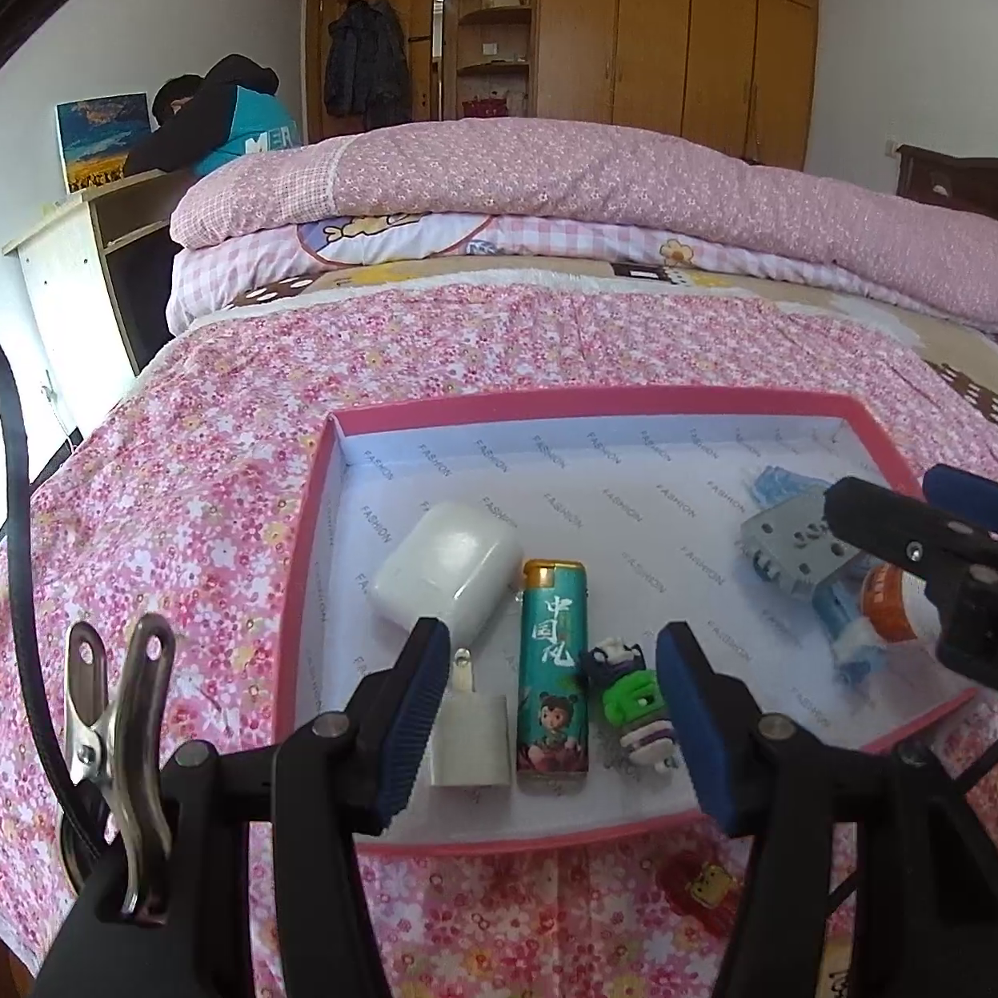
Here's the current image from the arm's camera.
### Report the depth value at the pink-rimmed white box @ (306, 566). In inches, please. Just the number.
6.4

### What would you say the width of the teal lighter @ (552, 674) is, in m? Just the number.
0.020

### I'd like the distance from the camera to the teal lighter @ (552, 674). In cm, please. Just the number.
15.4

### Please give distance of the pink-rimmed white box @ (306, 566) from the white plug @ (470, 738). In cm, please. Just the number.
8.6

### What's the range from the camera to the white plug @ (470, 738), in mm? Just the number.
127

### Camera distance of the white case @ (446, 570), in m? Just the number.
0.165

